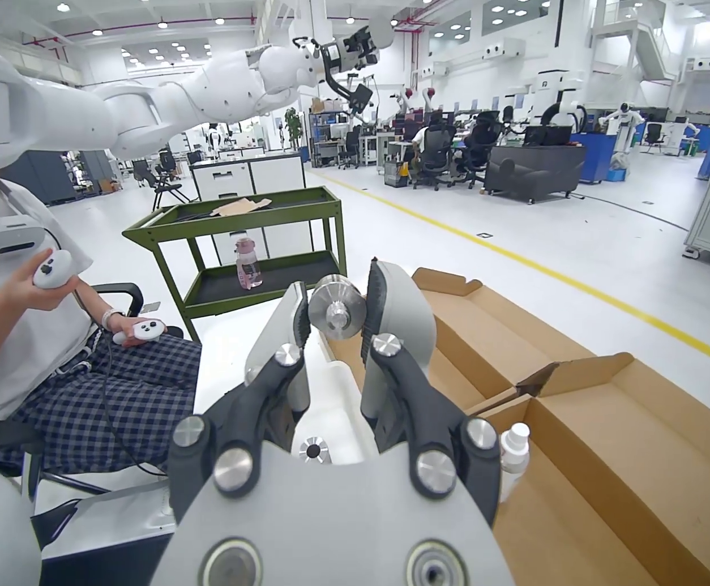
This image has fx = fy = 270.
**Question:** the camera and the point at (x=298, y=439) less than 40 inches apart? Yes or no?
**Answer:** yes

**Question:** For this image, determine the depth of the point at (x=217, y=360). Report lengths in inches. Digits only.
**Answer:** 22.5

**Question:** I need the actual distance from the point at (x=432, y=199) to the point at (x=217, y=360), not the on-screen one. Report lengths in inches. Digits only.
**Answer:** 145.2

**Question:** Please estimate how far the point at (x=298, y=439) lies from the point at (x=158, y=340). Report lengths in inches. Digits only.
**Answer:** 20.1

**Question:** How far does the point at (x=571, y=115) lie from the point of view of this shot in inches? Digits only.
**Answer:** 115.5

